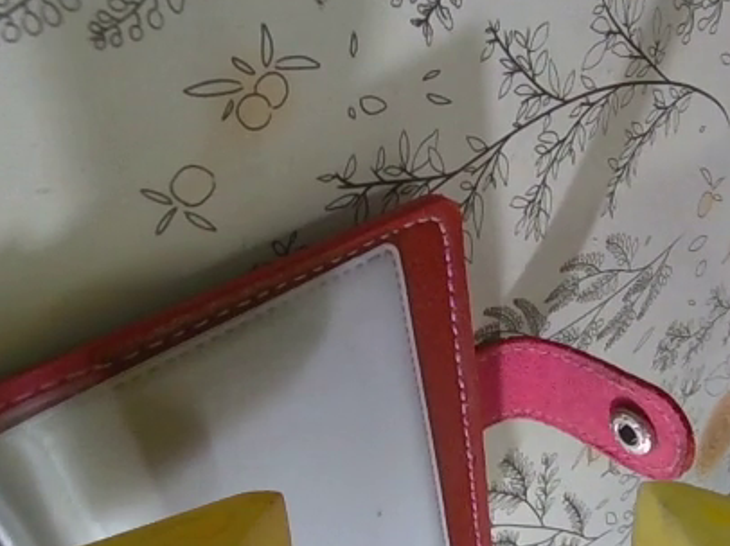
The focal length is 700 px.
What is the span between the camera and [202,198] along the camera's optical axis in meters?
0.095

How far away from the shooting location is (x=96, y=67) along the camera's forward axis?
0.269ft

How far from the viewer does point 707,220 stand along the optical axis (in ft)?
0.656

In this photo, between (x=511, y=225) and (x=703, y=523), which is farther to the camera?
(x=511, y=225)

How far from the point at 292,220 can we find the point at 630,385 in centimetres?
7.1

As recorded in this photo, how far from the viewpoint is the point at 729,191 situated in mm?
205

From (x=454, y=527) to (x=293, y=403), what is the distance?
56mm

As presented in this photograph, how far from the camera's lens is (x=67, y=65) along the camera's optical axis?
0.080m

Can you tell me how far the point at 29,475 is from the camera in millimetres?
85

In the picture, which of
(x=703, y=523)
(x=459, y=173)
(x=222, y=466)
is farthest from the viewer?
(x=459, y=173)

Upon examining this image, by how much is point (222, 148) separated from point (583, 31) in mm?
81

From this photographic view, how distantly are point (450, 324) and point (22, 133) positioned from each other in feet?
0.230

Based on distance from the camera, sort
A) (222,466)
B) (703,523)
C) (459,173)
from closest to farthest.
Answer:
(703,523) → (222,466) → (459,173)

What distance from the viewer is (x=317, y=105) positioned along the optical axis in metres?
0.102

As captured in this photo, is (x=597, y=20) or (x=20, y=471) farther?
(x=597, y=20)

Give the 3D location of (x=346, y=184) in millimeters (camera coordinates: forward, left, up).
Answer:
(110, 3, 14)

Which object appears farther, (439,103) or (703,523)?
(439,103)

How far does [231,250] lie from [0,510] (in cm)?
4.1

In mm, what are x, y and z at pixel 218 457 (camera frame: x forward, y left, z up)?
(100, 20, -25)

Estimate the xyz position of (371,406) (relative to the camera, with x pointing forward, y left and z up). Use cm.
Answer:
(11.6, -0.1, -2.2)

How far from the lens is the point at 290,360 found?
0.336ft

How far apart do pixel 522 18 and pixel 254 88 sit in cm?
5.5

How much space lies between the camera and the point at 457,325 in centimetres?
12.1
